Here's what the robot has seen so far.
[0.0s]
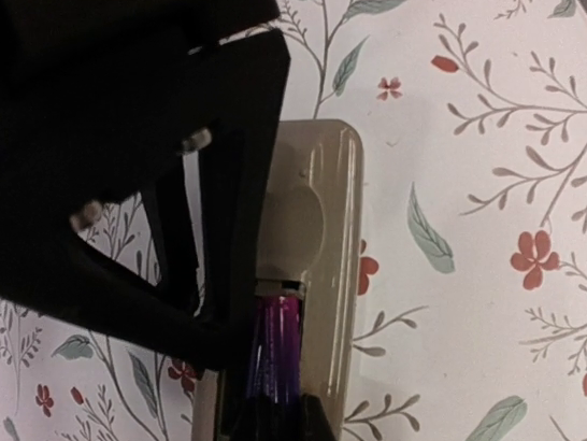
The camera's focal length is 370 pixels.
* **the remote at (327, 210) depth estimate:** 11 cm.
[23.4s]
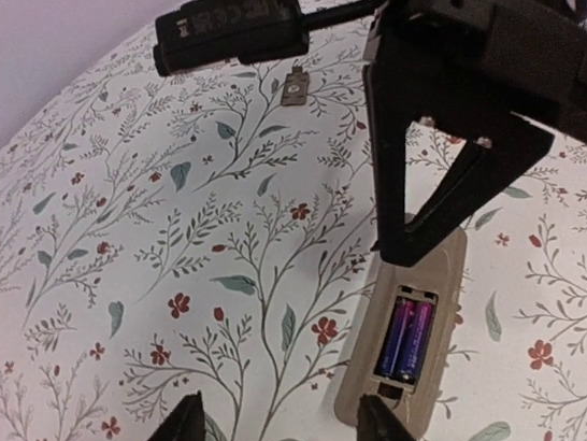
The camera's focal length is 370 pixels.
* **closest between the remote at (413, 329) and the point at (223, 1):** The point at (223, 1).
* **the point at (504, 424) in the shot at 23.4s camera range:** 15 cm.
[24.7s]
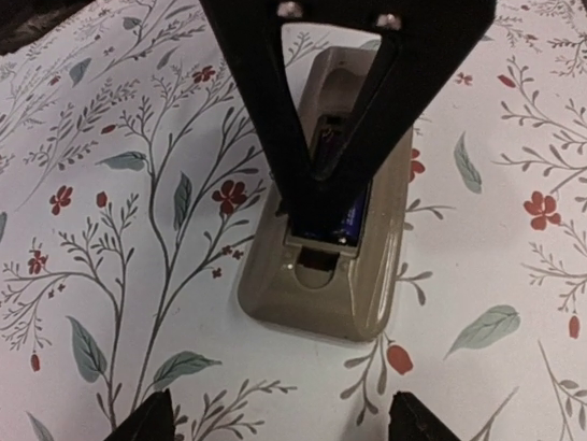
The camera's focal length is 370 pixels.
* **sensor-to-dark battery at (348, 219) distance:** 11 cm.
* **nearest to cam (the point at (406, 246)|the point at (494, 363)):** The point at (494, 363).
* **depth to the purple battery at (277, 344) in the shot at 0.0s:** 9 cm.
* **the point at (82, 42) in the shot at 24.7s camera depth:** 25 cm.
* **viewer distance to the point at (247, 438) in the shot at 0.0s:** 7 cm.
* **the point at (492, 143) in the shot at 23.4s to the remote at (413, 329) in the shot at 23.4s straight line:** 11 cm.
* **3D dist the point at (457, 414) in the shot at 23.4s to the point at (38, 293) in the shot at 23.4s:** 31 cm.
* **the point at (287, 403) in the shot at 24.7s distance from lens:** 11 cm.
